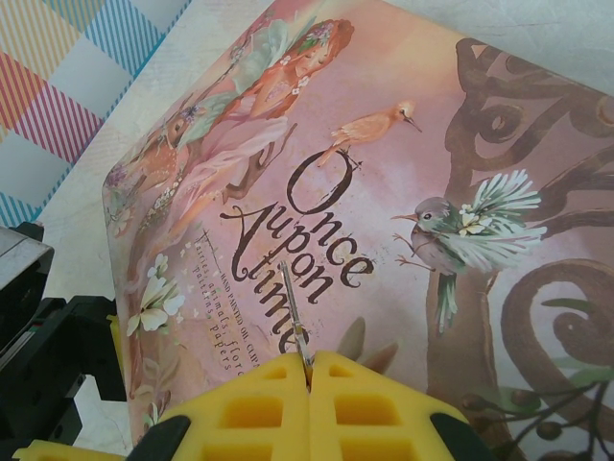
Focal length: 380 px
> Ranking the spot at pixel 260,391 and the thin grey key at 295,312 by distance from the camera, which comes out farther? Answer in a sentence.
Measured from the camera, the farther of the spot at pixel 260,391 and the thin grey key at 295,312 is the thin grey key at 295,312.
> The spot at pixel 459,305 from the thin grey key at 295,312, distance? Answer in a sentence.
The distance from the spot at pixel 459,305 to the thin grey key at 295,312 is 1.9 inches.
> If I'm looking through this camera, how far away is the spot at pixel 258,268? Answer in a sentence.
The distance between the camera and the spot at pixel 258,268 comes out to 5.2 inches.
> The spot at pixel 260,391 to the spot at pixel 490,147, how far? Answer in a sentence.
Measured in 3D, the distance from the spot at pixel 260,391 to the spot at pixel 490,147 is 3.4 inches.
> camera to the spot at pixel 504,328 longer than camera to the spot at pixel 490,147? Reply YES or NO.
NO
